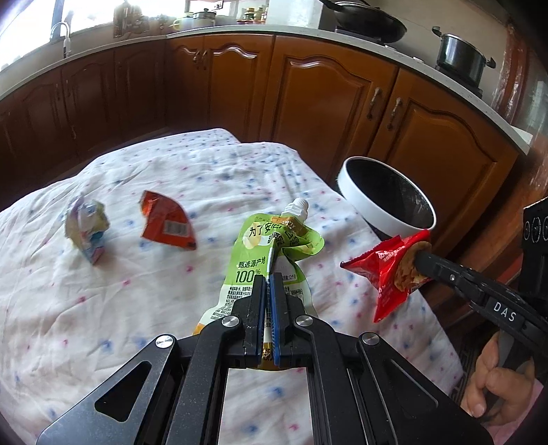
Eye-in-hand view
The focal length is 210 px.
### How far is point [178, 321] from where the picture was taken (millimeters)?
161 mm

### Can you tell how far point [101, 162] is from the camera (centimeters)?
38.1 cm

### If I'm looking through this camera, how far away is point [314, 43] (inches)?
20.1 in

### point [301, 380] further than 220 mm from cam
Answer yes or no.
no

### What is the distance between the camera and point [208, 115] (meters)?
1.018 m

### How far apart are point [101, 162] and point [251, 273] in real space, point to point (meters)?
0.506 m

